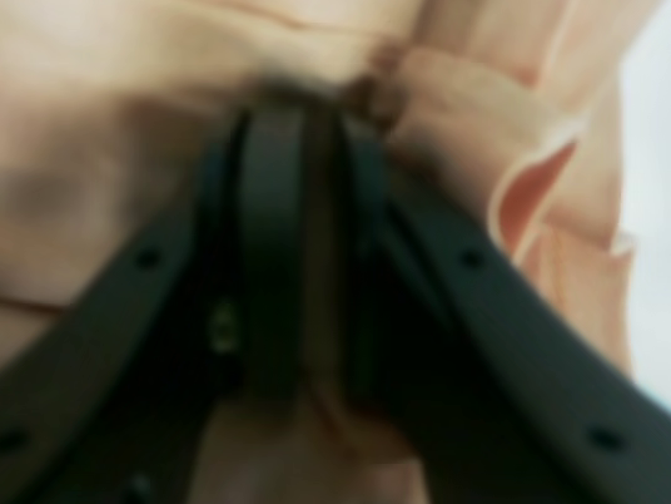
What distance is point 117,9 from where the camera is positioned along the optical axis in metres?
0.105

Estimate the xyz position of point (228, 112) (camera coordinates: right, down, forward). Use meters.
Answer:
(-0.017, -0.023, 0.108)

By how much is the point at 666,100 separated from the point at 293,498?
0.103 metres

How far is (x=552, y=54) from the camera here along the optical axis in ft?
0.365

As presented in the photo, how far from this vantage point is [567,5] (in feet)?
0.358

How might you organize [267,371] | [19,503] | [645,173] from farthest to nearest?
[645,173]
[267,371]
[19,503]

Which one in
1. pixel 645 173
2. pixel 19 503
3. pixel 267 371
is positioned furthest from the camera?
pixel 645 173

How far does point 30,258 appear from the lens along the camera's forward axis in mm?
113

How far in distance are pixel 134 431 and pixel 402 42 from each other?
0.240 feet

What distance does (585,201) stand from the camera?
12.1 centimetres

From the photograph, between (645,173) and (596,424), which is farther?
(645,173)

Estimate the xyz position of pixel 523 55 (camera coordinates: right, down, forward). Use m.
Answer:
(0.030, -0.032, 0.110)

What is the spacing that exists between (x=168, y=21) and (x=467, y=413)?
0.245 ft

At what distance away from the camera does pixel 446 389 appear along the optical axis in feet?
0.258

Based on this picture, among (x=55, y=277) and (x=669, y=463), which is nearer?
(x=669, y=463)

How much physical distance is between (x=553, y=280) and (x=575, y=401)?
0.203 ft

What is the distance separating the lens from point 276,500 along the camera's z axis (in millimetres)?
116

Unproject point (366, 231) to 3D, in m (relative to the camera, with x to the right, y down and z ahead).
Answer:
(0.004, -0.003, 0.090)

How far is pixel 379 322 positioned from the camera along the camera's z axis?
95 mm

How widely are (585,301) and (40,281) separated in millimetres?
94

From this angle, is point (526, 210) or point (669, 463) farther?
point (526, 210)

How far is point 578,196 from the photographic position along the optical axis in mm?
120
